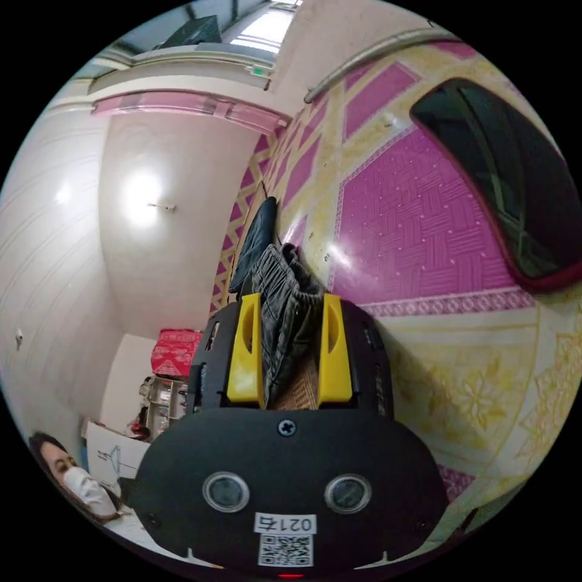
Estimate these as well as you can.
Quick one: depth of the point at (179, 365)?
2.3 m

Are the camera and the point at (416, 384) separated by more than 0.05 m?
Yes

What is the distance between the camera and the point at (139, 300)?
2.1 m

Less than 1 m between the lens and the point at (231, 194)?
No

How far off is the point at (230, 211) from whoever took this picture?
1.6 m

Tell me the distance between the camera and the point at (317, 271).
0.2 m

